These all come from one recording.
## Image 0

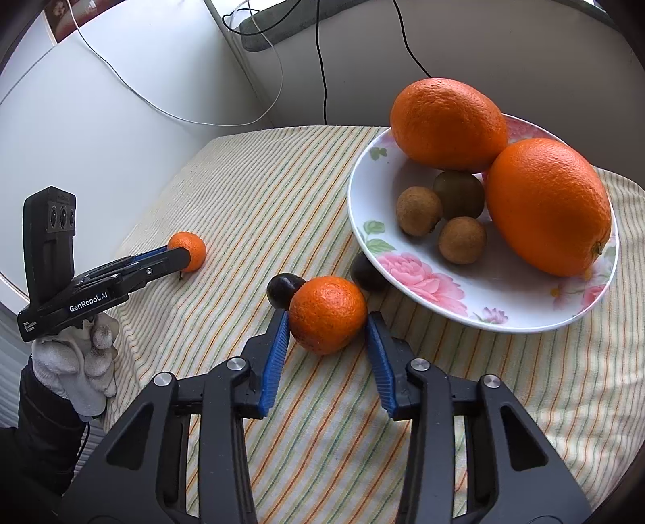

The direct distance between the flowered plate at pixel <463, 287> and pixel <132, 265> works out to 8.3 inches.
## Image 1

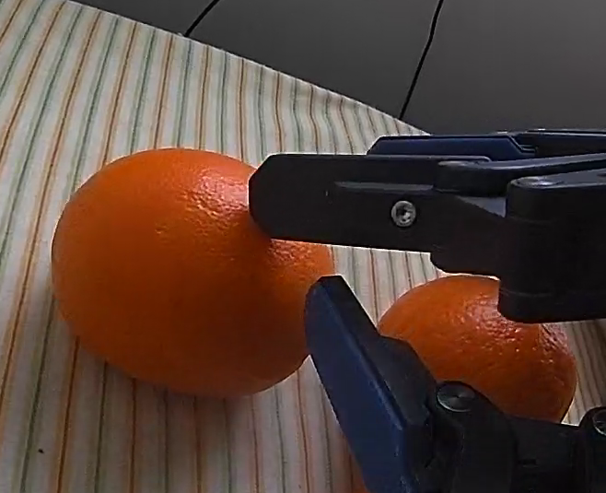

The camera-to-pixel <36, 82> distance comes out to 7.5 inches.
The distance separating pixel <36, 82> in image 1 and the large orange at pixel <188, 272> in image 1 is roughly 4.8 inches.
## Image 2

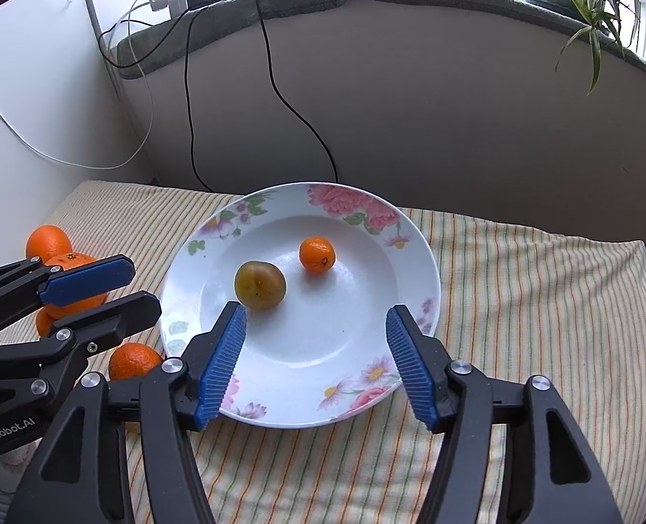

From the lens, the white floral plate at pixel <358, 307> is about 7.3 inches away.
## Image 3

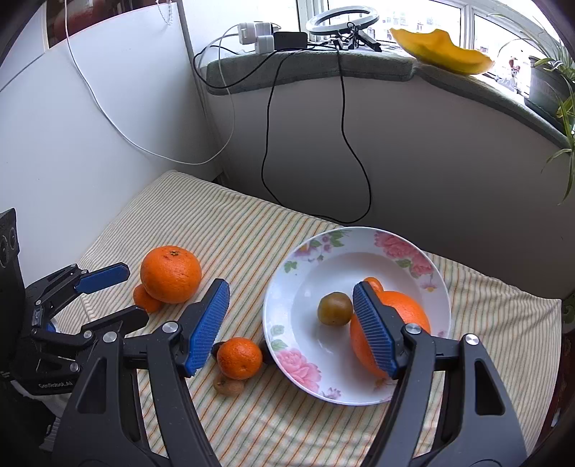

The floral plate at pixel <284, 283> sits 8.1 inches from the camera.
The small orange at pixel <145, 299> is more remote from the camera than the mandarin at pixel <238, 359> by 2.3 inches.
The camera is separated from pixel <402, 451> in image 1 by 3.1 inches.
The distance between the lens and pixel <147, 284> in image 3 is 7.5 inches.
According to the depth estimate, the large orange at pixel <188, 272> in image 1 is 4.8 inches from the camera.
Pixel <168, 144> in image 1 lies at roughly 8.2 inches from the camera.
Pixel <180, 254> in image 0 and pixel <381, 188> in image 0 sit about 6.3 inches from each other.
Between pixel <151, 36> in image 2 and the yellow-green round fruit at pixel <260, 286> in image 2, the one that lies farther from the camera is pixel <151, 36> in image 2.
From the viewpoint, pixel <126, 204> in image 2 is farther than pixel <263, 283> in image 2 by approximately 4.8 inches.
